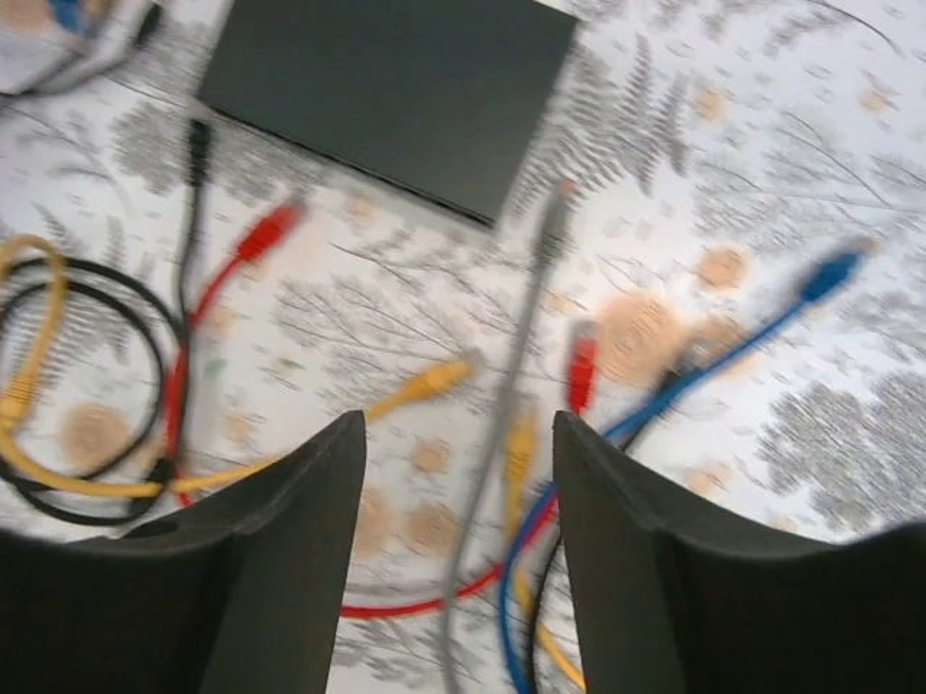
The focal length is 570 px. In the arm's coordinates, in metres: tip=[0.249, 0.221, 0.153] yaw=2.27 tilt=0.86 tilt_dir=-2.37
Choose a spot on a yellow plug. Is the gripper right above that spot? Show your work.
Yellow plug: pixel (442, 375)
Going straight down, the gripper lands at: (484, 387)
Gap right in the image: about -0.020 m
Gap up in the image: about 0.007 m
Image right, in the arm's axes = (cos(yaw), sin(yaw)) = (cos(2.27), sin(2.27)) = (-0.644, 0.765)
Image up, in the arm's axes = (-sin(yaw), cos(yaw)) = (-0.765, -0.644)
Move = gap right * image right + gap up * image up = -0.020 * (-0.644, 0.765) + 0.007 * (-0.765, -0.644) = (0.008, -0.020) m
New position = tip + move = (0.249, 0.221) + (0.008, -0.020) = (0.257, 0.201) m
Length of the move = sqrt(0.008^2 + (-0.020)^2) = 0.022 m
Lined up (within 0.02 m)? 0.022 >= 0.02, so no
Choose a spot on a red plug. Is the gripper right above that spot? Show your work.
Red plug: pixel (580, 372)
Going straight down, the gripper lands at: (484, 387)
Gap right in the image: about 0.046 m
Gap up in the image: about 0.008 m
Image right, in the arm's axes = (cos(yaw), sin(yaw)) = (cos(2.27), sin(2.27)) = (-0.644, 0.765)
Image up, in the arm's axes = (-sin(yaw), cos(yaw)) = (-0.765, -0.644)
Move = gap right * image right + gap up * image up = 0.046 * (-0.644, 0.765) + 0.008 * (-0.765, -0.644) = (-0.036, 0.030) m
New position = tip + move = (0.249, 0.221) + (-0.036, 0.030) = (0.213, 0.251) m
Length of the move = sqrt((-0.036)^2 + 0.030^2) = 0.047 m
Lined up (within 0.02 m)? 0.047 >= 0.02, so no
